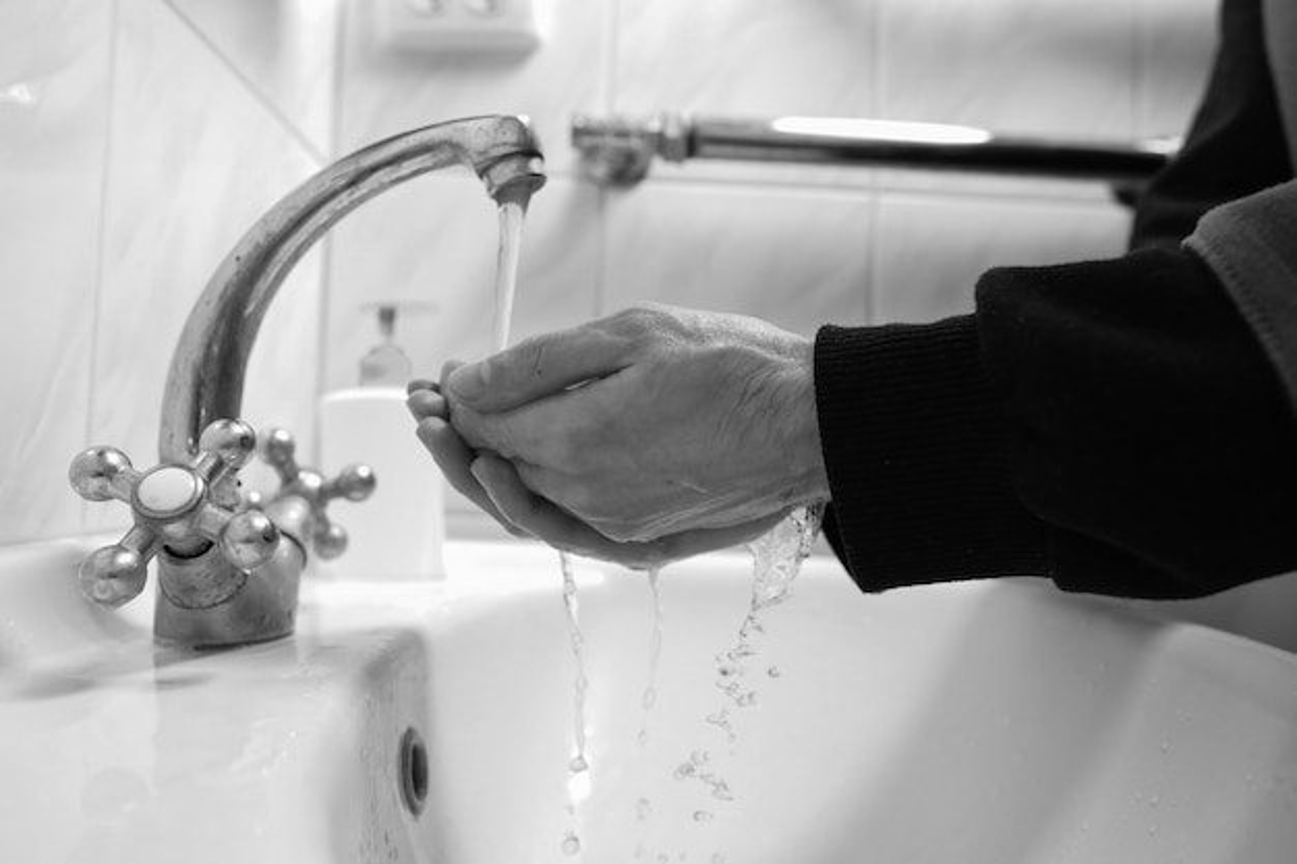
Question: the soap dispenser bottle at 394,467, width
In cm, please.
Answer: Probably around 6 centimeters.

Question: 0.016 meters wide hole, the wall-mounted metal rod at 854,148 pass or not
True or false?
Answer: False

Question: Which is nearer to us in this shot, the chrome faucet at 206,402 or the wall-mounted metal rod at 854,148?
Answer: The closer one is the chrome faucet.

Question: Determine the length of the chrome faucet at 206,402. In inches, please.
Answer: Approximately 10 inches.

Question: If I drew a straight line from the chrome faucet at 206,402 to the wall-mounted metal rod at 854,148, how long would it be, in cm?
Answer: Around 53 centimeters, point to point.

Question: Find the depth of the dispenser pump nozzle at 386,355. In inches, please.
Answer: 40 inches from the camera.

